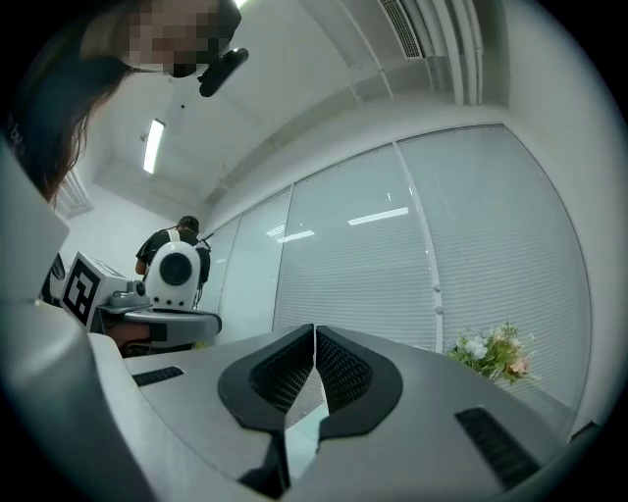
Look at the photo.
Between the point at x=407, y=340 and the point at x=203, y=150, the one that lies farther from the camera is the point at x=203, y=150.
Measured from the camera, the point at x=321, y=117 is 1.71 m away.
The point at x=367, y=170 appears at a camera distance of 1.07 m.
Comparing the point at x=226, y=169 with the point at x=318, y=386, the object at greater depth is the point at x=226, y=169.
